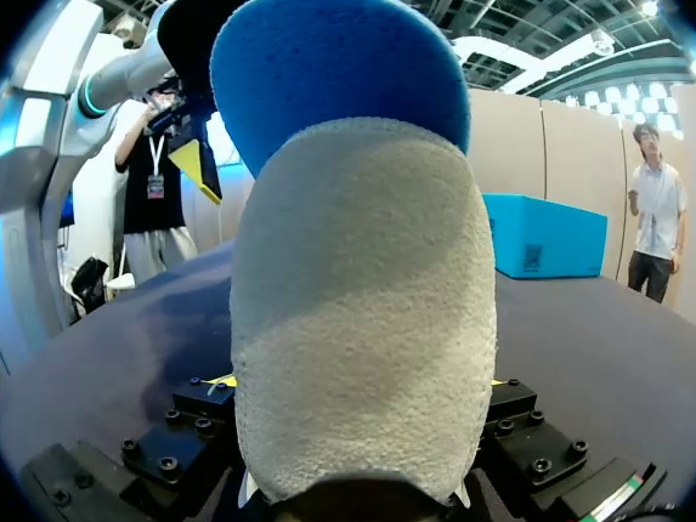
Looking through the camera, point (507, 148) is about 155.2cm away.
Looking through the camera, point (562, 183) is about 142.0cm away.
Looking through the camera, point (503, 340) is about 19.4cm away.
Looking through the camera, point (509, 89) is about 359.4cm away.
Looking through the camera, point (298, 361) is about 4.8cm away.
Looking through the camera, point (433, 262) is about 5.4cm away.
